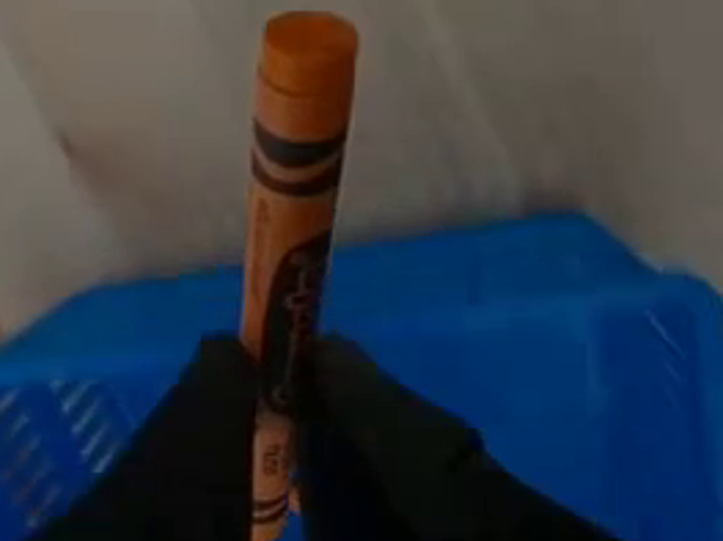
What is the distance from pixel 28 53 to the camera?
7.73 inches

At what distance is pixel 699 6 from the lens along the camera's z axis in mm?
179

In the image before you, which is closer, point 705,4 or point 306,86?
point 306,86

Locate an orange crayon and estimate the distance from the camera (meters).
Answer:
[290,196], 0.085 meters

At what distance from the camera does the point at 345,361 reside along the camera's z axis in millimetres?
99

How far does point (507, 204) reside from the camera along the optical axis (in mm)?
202

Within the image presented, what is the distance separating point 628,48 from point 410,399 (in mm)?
120

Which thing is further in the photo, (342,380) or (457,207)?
(457,207)

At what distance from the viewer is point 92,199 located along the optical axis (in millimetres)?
212

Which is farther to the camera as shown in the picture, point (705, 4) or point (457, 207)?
point (457, 207)

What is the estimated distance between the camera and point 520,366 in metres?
0.219

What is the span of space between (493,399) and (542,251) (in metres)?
0.057

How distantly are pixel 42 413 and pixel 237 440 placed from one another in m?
0.150

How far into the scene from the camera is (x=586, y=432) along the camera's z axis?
22.4 cm

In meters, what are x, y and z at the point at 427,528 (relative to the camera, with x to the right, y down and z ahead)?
(0.004, 0.018, 0.066)

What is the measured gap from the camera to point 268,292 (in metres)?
0.094

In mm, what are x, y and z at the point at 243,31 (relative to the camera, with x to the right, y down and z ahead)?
(-26, -52, 189)

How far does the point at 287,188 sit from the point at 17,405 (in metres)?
0.142
